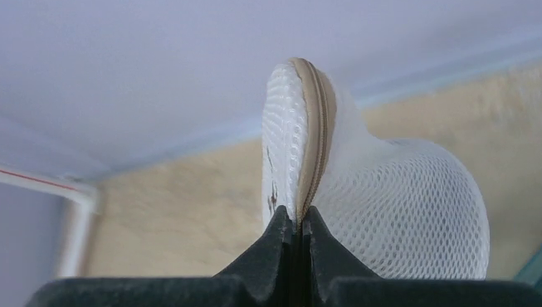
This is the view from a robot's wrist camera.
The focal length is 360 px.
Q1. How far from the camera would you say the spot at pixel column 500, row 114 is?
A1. Roughly 38.4 centimetres from the viewpoint.

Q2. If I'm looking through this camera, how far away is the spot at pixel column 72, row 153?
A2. The depth is 66.0 centimetres.

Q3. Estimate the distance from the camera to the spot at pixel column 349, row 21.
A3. The camera is 37.4 centimetres from the spot at pixel column 349, row 21.

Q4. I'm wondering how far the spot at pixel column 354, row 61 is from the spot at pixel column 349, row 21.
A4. About 6.4 centimetres, straight-line.

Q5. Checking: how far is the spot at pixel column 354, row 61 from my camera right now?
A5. Somewhere near 42.9 centimetres.

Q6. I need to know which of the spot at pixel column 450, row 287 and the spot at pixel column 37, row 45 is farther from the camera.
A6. The farther one is the spot at pixel column 37, row 45.

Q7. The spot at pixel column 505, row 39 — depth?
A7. 39.1 centimetres, roughly.

